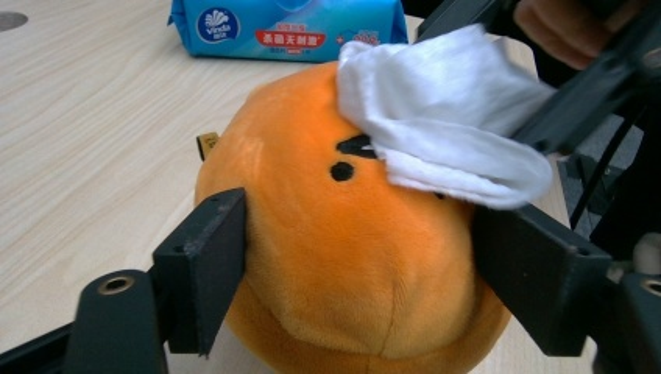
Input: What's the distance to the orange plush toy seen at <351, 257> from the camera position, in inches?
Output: Maybe 3.3 inches.
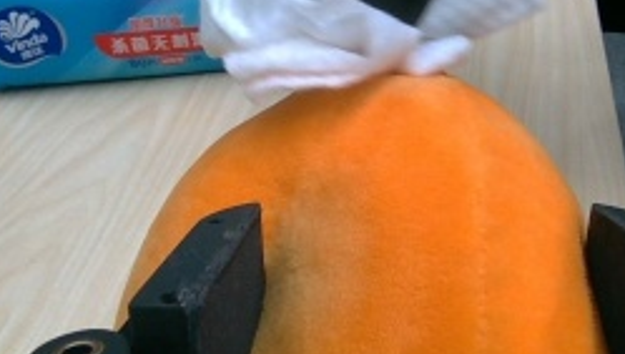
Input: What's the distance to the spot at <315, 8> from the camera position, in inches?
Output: Maybe 4.5 inches.
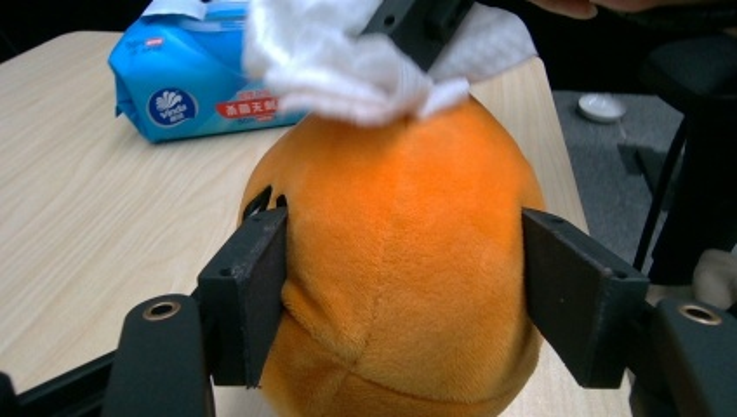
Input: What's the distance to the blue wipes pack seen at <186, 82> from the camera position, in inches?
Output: Maybe 10.7 inches.
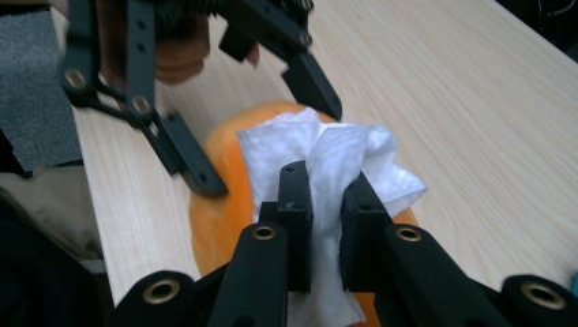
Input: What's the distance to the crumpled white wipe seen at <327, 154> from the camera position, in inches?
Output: Maybe 3.5 inches.
